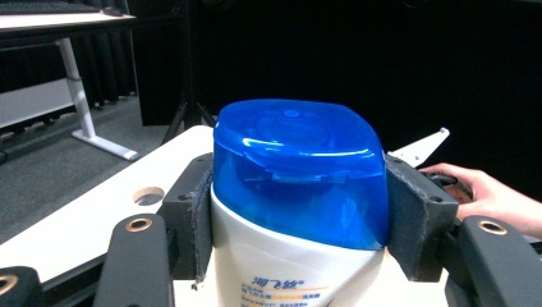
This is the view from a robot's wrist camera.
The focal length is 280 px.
I'd like the distance from the camera to the surface at [414, 227]. Tell me briefly.
Answer:
Estimated at 7.5 cm.
Can you see the translucent blue cap?
Answer:
yes
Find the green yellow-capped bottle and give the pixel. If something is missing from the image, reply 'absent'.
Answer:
absent
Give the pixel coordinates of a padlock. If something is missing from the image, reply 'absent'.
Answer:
absent
Is a bottle in the frame?
Answer:
yes
Depth of the surface at [373, 39] from the viewer? Tell me briefly.
Answer:
104.2 cm.
